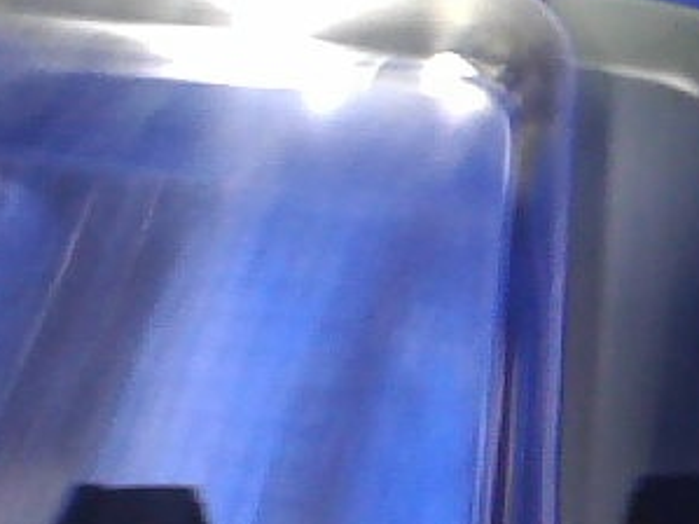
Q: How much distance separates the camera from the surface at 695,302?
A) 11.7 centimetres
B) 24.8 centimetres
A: B)
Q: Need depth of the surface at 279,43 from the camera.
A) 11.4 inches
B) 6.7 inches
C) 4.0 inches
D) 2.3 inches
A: A)
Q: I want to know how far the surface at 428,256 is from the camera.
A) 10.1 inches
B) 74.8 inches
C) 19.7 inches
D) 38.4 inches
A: A)
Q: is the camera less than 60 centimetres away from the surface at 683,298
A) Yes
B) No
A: A)
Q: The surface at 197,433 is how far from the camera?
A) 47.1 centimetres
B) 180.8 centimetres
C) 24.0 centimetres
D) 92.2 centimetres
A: C)
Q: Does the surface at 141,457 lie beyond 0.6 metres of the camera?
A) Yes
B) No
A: B)
